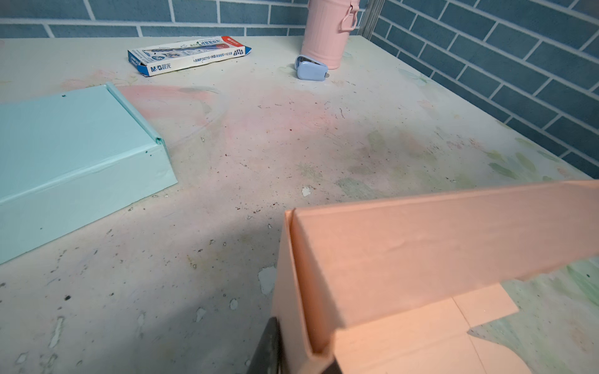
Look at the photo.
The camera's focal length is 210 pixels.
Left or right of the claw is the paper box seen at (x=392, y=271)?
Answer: right
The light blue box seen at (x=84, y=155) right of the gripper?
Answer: nope
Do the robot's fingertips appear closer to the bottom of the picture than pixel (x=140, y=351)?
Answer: nope
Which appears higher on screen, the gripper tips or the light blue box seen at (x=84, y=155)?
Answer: the light blue box seen at (x=84, y=155)
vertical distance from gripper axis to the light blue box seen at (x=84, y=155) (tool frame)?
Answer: up 4.8 cm
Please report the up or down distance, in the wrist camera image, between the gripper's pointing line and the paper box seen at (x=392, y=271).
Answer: up 4.4 cm
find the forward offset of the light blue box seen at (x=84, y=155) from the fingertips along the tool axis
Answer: about 9.8 cm
